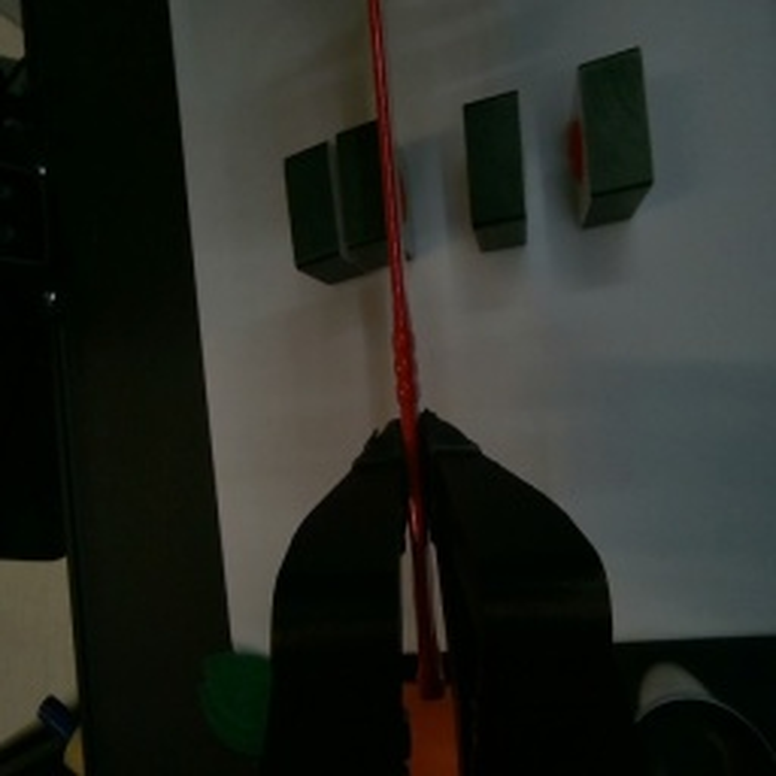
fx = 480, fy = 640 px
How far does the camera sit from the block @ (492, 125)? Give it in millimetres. 182 mm.
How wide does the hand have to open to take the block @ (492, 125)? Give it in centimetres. 2.0 cm.
